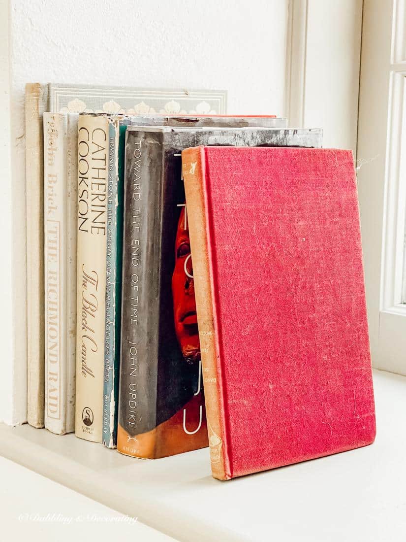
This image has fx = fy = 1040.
I'm wondering whether the stack of vintage book located at x=202, y=317 is less wide than 0.2 meters.
no
I'd like the real length of the worn red book cover, please. Tell me briefly.
Around 0.205 meters, longest side.
Could you estimate how far the white book spine located at x=91, y=274 is from the camera? Tell me briefly.
Estimated at 0.711 meters.
